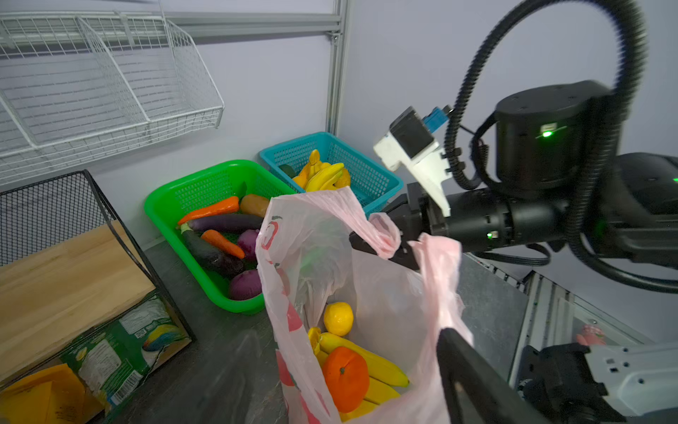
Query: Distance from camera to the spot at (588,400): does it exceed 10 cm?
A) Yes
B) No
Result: A
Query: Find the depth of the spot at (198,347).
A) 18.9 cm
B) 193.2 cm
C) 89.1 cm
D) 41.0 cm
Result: D
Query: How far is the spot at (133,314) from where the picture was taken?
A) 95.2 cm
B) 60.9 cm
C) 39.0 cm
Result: C
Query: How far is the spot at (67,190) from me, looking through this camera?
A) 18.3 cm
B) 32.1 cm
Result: B
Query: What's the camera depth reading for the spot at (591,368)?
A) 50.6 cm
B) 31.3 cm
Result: B
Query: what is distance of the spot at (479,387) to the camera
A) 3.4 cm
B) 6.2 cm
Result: B
